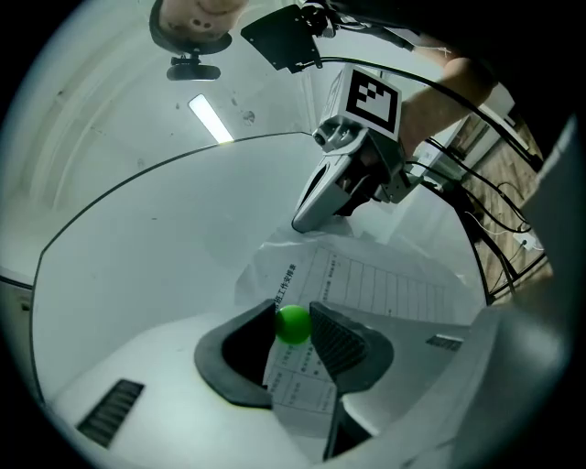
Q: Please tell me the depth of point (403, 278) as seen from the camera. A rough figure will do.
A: ~6 inches
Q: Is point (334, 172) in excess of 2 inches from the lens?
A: yes
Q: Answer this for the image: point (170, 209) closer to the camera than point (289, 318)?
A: no
